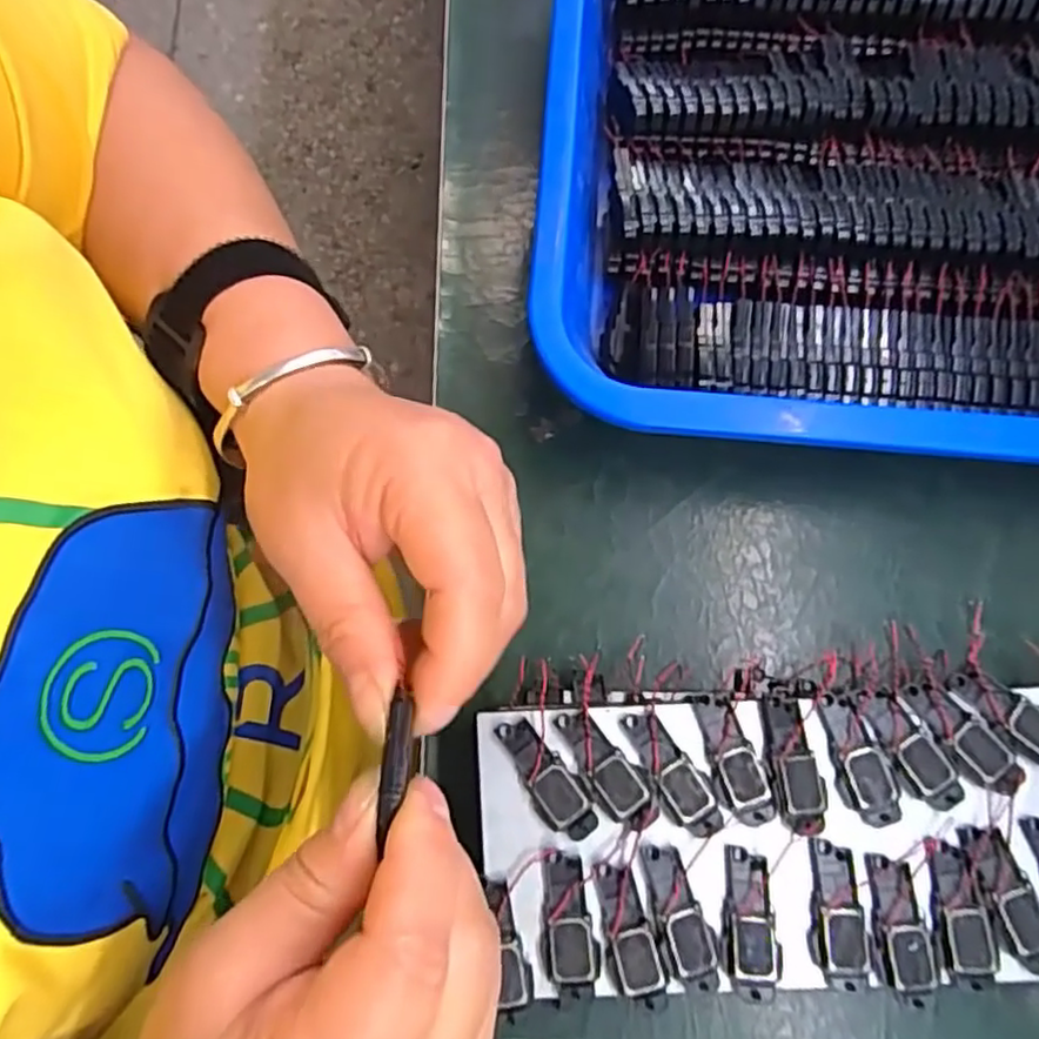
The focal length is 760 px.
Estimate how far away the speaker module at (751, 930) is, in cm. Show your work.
Edge pixels: (739, 846), (757, 996)
True size ≈ 4.3 cm
Apparent size = √((757 - 739)² + (996 - 846)²) = 151 px
Distance from the camera = focal length × true size / apparent size = 760 × 4.3 / 151 = 21.6 cm
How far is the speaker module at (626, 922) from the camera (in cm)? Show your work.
Edge pixels: (606, 863), (644, 998)
True size ≈ 4.0 cm
Apparent size = √((644 - 606)² + (998 - 863)²) = 140 px
Distance from the camera = focal length × true size / apparent size = 760 × 4.0 / 140 = 21.7 cm
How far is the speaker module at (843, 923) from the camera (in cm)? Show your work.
Edge pixels: (836, 846), (842, 987)
True size ≈ 4.0 cm
Apparent size = √((842 - 836)² + (987 - 846)²) = 141 px
Distance from the camera = focal length × true size / apparent size = 760 × 4.0 / 141 = 21.6 cm
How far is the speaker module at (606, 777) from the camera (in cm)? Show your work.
Edge pixels: (556, 721), (648, 823)
True size ≈ 4.2 cm
Apparent size = √((648 - 556)² + (823 - 721)²) = 137 px
Distance from the camera = focal length × true size / apparent size = 760 × 4.2 / 137 = 23.3 cm
